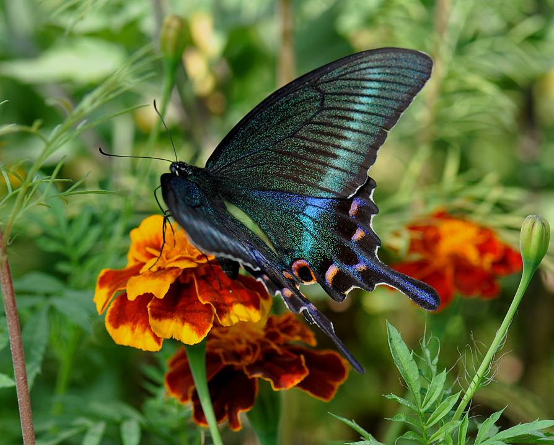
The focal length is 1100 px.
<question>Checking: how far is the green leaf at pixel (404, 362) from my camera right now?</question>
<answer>24.5 cm</answer>
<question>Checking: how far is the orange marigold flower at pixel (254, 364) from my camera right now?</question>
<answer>28.5 cm</answer>
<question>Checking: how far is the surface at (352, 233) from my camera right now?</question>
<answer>31.0 cm</answer>
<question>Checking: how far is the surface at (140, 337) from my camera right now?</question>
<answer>26.7 cm</answer>
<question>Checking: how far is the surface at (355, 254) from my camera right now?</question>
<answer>30.4 cm</answer>
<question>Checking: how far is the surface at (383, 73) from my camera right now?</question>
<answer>30.8 cm</answer>
